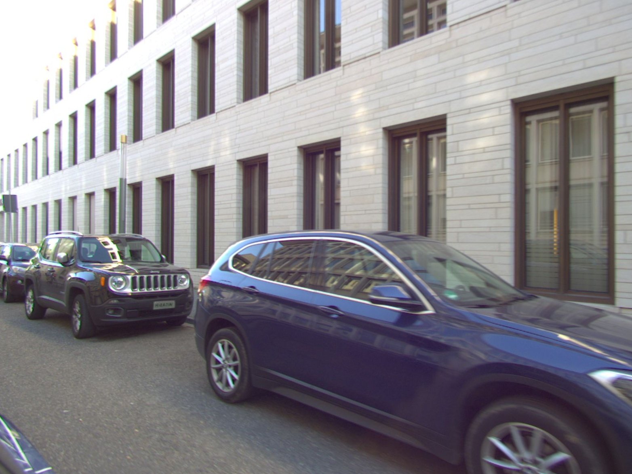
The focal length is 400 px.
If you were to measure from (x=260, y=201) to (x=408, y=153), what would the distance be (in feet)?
14.4

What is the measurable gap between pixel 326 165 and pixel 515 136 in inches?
162

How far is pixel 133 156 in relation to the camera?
614 inches

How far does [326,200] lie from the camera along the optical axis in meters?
9.11

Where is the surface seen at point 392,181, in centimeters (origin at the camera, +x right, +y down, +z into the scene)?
(152, -106, 788)

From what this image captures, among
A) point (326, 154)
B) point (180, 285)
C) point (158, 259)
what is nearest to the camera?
point (180, 285)

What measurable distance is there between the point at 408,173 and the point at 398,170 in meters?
0.26

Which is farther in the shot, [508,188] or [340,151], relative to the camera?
[340,151]

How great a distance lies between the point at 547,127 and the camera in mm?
6337

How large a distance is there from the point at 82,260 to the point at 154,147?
336 inches

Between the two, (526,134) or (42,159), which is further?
(42,159)

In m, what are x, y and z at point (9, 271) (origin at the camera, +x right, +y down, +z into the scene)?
(-7.72, 0.85, 10.48)

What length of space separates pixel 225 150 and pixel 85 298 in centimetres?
610

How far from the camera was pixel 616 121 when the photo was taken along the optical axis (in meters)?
5.39

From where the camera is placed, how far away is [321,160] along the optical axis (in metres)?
9.61

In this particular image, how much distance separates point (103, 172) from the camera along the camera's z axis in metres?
17.6

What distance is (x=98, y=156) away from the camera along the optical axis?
59.8ft

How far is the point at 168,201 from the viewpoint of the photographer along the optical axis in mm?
14620

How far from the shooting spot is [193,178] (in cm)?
1277

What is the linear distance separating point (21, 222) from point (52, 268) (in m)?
25.2

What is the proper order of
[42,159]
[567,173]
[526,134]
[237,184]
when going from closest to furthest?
[567,173]
[526,134]
[237,184]
[42,159]

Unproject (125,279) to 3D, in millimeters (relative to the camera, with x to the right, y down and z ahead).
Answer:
(-2944, 631, 6367)

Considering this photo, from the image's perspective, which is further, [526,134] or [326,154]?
[326,154]
